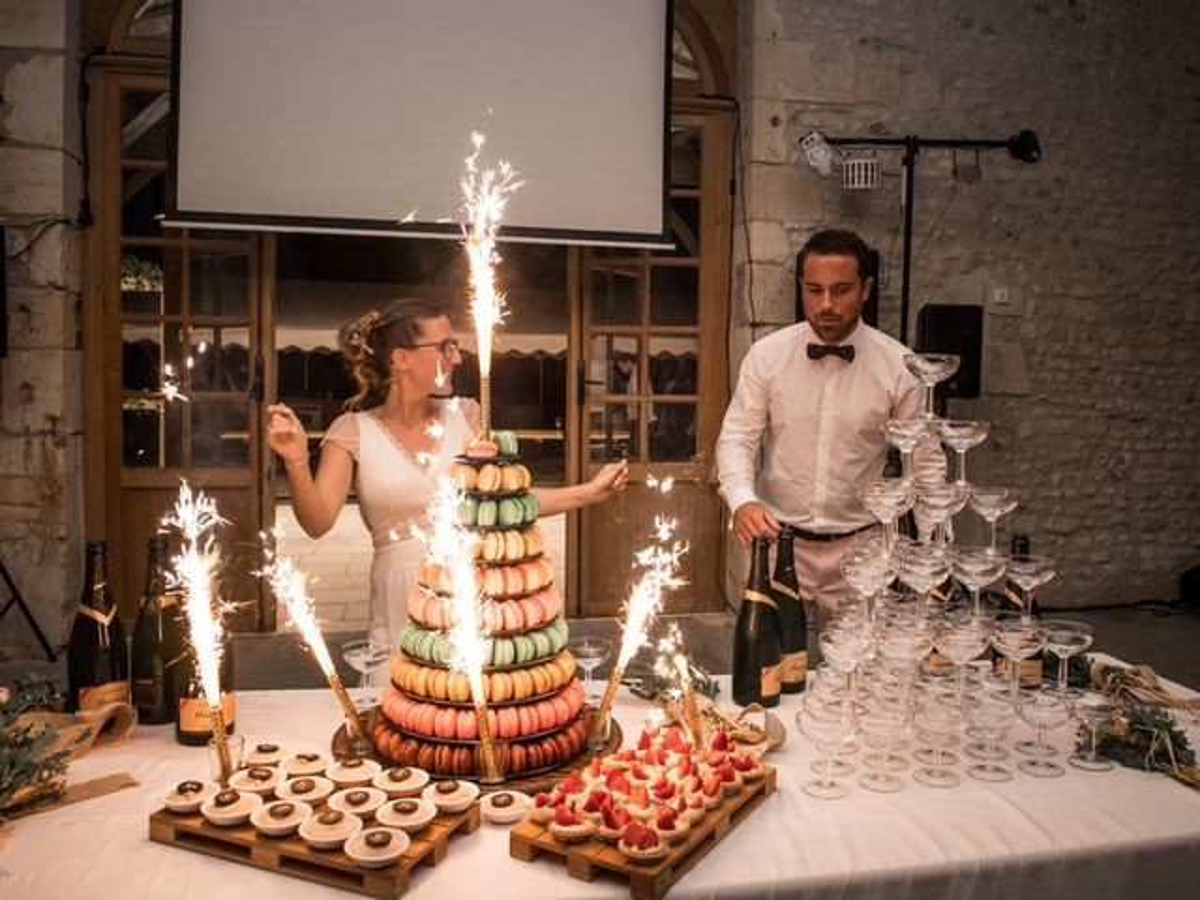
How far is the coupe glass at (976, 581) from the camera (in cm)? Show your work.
Endpoints: (978, 546), (978, 616)
Actual size ≈ 13.1 cm
Apparent size = 616 - 546 = 70 px
Focal length ≈ 980 px
Distance = focal length * actual size / apparent size = 980 * 13.1 / 70 = 183.4 cm
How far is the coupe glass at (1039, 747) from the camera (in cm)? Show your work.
Endpoints: (1044, 693), (1041, 777)
Actual size ≈ 14.6 cm
Apparent size = sqrt((1044 - 1041)^2 + (777 - 693)^2) = 84 px
Distance = focal length * actual size / apparent size = 980 * 14.6 / 84 = 170.3 cm
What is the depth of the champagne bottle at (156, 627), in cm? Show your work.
Endpoints: (160, 530), (159, 724)
Actual size ≈ 37.1 cm
Apparent size = sqrt((160 - 159)^2 + (724 - 530)^2) = 194 px
Distance = focal length * actual size / apparent size = 980 * 37.1 / 194 = 187.4 cm
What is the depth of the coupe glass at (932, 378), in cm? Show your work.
Endpoints: (932, 353), (932, 416)
Actual size ≈ 13.7 cm
Apparent size = 416 - 353 = 63 px
Distance = focal length * actual size / apparent size = 980 * 13.7 / 63 = 213.1 cm
